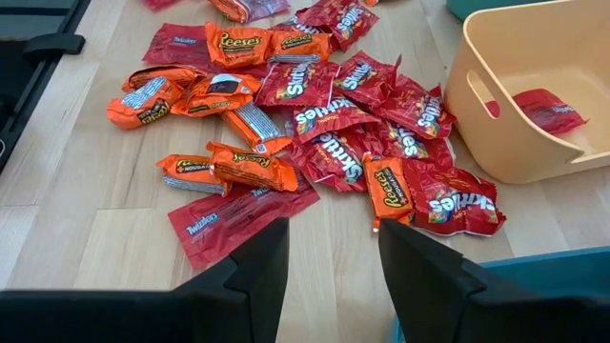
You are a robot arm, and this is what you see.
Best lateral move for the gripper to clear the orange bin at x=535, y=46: left.
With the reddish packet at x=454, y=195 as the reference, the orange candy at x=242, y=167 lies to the left in the picture.
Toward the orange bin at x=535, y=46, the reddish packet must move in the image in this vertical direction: up.
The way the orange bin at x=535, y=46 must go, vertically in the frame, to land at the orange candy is down.
